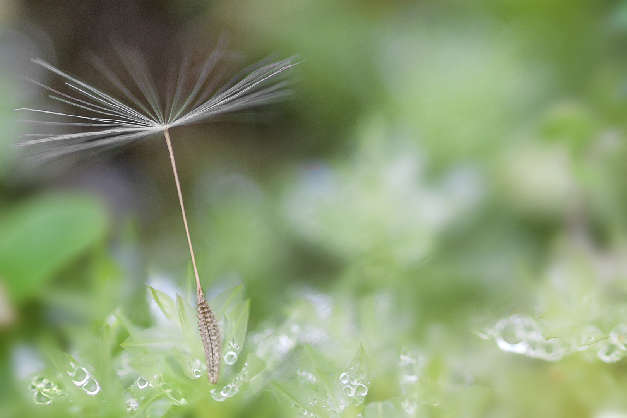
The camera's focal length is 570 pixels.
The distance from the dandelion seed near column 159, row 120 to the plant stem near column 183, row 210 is 0.7 cm.
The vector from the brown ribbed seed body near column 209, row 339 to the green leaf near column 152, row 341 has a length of 0.4 cm.
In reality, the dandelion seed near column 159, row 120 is 1.2 cm wide.
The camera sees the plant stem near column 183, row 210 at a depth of 2.0 cm.
